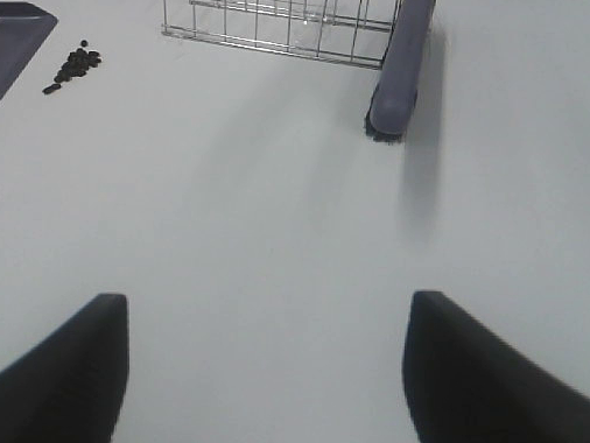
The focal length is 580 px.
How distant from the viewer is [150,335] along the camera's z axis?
0.399 m

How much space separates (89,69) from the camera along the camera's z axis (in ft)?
1.961

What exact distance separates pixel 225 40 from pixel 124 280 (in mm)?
339

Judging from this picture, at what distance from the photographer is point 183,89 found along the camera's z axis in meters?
0.587

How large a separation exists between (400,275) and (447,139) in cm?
17.5

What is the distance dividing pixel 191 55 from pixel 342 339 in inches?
14.68

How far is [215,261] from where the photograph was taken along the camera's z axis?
0.444m

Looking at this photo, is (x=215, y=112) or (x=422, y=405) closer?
(x=422, y=405)

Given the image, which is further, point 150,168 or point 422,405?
point 150,168

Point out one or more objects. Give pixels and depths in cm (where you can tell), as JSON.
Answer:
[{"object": "wire rack", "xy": [276, 5]}, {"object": "brush", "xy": [404, 44], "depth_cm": 49.5}]

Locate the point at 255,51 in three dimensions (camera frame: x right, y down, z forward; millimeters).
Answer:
(-44, -190, 640)

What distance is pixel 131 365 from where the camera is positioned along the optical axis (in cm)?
38.3

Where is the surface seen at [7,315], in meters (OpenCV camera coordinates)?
(-0.198, 0.065, 0.402)

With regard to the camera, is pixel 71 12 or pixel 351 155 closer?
pixel 351 155

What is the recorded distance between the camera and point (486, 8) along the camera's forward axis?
0.726m

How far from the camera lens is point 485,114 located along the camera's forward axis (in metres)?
0.585

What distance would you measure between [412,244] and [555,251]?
0.111 metres

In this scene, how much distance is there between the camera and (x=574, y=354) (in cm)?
41.2
